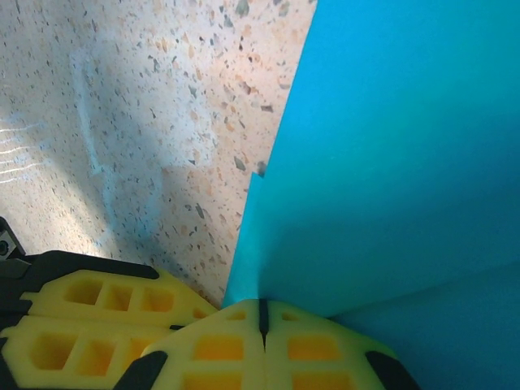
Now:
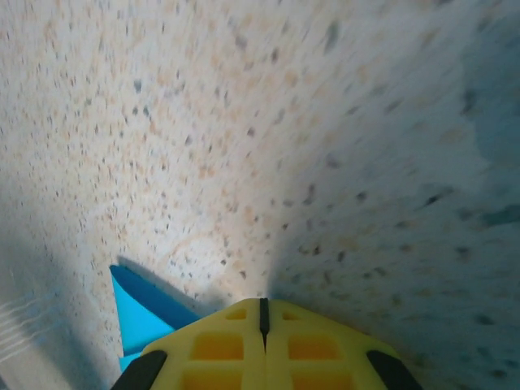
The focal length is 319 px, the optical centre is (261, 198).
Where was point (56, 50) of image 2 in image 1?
out of view
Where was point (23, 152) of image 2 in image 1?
out of view
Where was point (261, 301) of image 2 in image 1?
on the gripper
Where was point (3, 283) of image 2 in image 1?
out of view
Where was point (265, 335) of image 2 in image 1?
on the gripper
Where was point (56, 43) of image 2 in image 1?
out of view
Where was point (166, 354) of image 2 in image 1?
on the gripper
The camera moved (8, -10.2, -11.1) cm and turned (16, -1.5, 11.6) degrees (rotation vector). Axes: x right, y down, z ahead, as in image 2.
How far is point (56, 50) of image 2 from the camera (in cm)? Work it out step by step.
Same point in image 1: out of view, so can't triangulate
Depth ≈ 13.8 cm
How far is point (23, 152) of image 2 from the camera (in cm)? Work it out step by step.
Same point in image 1: out of view, so can't triangulate
Depth ≈ 19.9 cm
